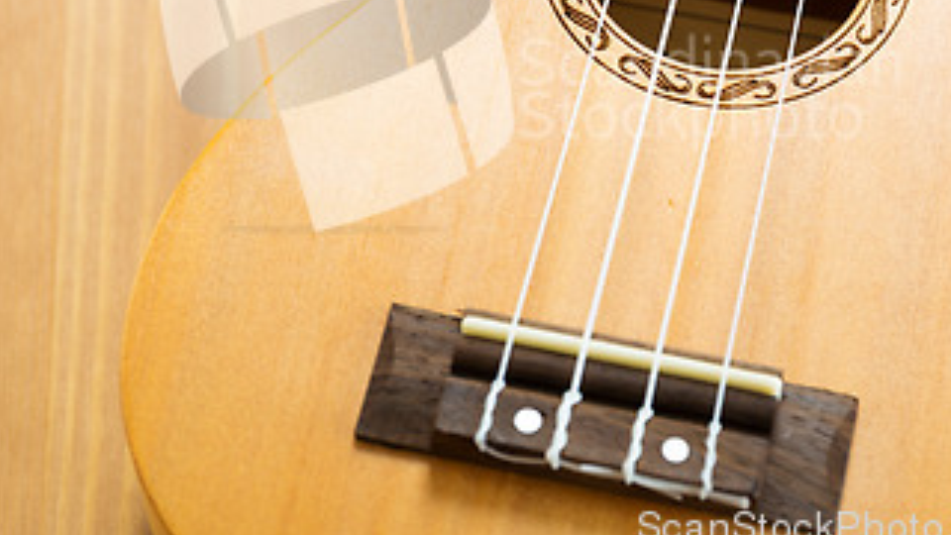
The z-distance from the camera to the ukulele bridge at 601,426 is 403 millimeters.
Measured in 3D, the distance from the ukulele bridge at 601,426 to the spot at 462,361 is 26 millimeters.
In the real scene, the spot at 524,153 and the spot at 179,57 are separated by 126 millimeters, point to point.
In camera coordinates, the spot at 524,153 has a depth of 430 millimeters.
From the lens, the spot at 655,307 is about 417 millimeters away.
